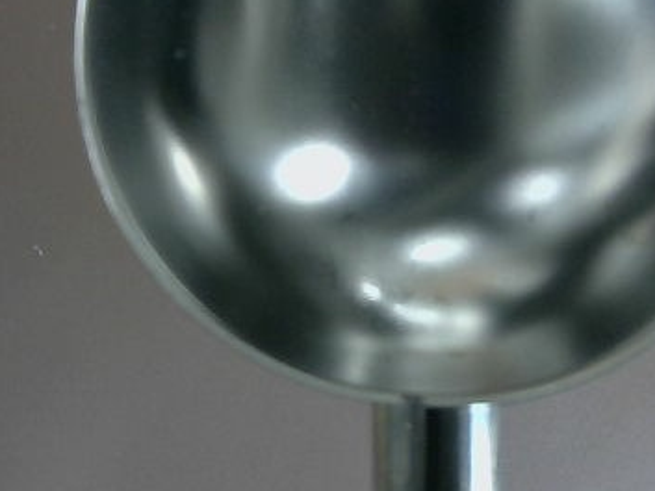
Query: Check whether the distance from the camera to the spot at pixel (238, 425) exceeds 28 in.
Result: No
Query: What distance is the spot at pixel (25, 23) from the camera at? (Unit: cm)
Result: 36.6 cm
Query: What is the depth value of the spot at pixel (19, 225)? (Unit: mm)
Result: 375 mm
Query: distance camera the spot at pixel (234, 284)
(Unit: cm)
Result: 13.9 cm
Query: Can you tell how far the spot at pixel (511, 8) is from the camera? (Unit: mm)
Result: 153 mm
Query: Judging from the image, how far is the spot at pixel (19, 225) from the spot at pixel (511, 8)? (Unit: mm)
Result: 280 mm
